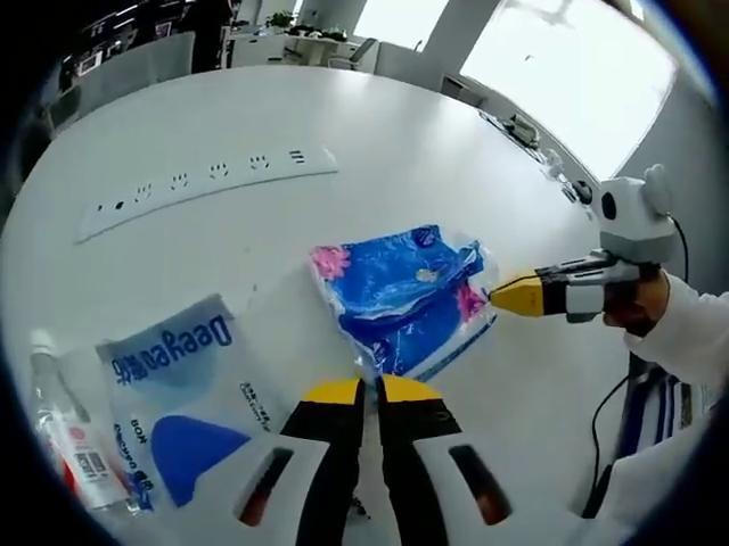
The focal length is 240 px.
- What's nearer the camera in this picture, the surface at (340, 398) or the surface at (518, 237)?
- The surface at (340, 398).
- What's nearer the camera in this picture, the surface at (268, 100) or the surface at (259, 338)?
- The surface at (259, 338).
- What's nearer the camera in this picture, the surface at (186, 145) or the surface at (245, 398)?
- The surface at (245, 398).
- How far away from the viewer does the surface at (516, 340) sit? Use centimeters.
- Approx. 18.7 cm.
